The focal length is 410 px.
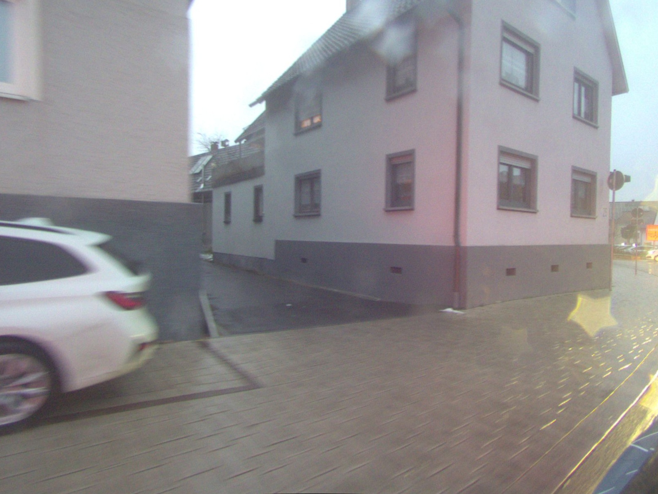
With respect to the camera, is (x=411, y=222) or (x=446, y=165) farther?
(x=411, y=222)

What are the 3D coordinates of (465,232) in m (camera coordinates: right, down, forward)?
(2.93, -0.31, 8.89)

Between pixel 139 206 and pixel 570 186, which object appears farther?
pixel 570 186

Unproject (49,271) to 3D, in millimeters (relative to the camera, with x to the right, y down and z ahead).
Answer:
(-2087, 177, 2984)

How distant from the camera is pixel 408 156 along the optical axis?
1026 cm

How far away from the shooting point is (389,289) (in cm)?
1061

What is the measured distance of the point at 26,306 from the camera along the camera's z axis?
2825 millimetres

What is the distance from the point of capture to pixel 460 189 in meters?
8.82

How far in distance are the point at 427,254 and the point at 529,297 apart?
288 cm

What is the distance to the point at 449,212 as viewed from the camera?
30.2 feet

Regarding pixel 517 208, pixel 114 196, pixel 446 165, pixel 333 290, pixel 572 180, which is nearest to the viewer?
pixel 114 196

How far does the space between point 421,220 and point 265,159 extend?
8343 mm

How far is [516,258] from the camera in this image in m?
9.88

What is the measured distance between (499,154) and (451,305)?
3532 millimetres

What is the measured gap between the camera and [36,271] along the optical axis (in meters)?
2.88

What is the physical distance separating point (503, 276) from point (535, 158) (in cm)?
336

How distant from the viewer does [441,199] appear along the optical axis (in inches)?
369

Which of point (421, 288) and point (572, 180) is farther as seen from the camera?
point (572, 180)

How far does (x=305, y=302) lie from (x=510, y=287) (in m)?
4.85

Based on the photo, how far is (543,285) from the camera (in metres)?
10.9

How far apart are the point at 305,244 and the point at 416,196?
16.1 feet

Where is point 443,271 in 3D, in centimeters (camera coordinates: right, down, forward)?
(256, 54, 926)

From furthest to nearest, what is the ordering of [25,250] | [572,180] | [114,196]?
[572,180], [114,196], [25,250]
